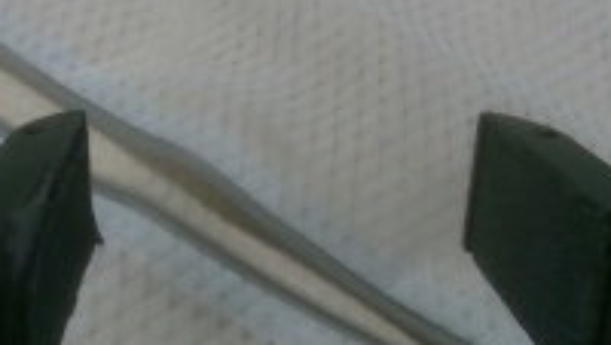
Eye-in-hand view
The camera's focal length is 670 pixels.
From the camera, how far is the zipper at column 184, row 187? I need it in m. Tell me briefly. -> The estimated depth of the zipper at column 184, row 187 from the camera is 0.179 m.
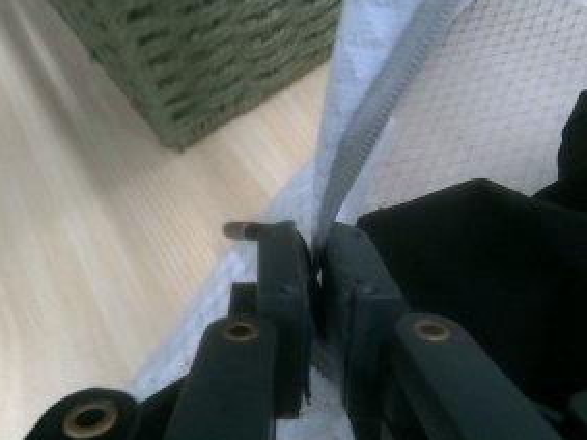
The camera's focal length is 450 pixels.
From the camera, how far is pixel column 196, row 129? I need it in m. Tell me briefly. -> The estimated depth of pixel column 196, row 129 from the camera is 0.204 m.
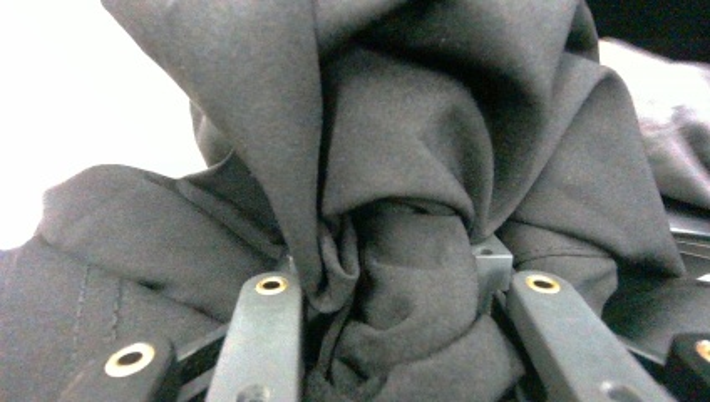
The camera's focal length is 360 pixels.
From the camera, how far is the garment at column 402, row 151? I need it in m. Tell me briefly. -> The estimated depth of the garment at column 402, row 151 from the camera is 0.070 m.
